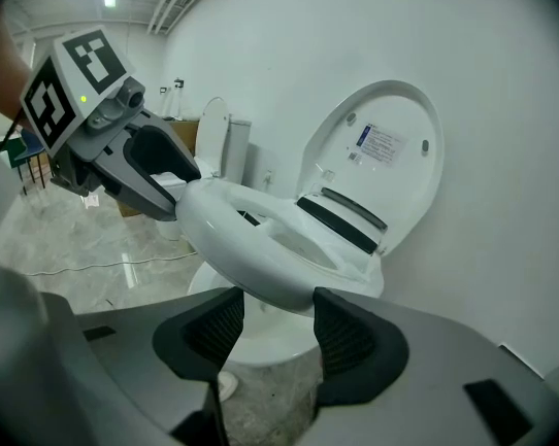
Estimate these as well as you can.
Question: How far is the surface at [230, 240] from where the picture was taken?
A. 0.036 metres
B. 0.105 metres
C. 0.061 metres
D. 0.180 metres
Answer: B

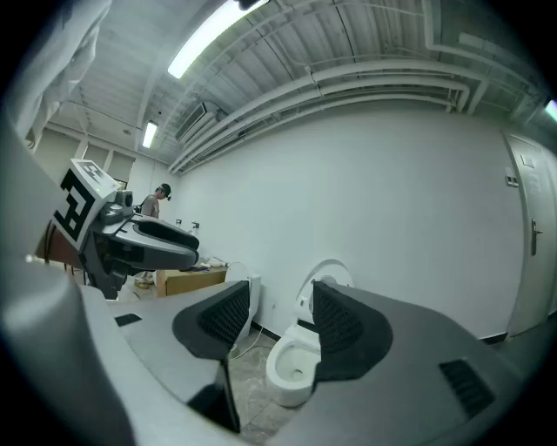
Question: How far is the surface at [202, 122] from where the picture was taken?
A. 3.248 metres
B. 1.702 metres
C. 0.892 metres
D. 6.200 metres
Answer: B

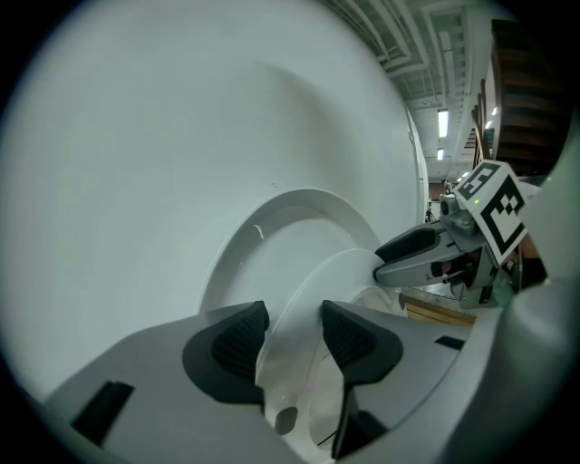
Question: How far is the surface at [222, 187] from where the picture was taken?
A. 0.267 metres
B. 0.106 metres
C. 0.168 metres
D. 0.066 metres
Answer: C

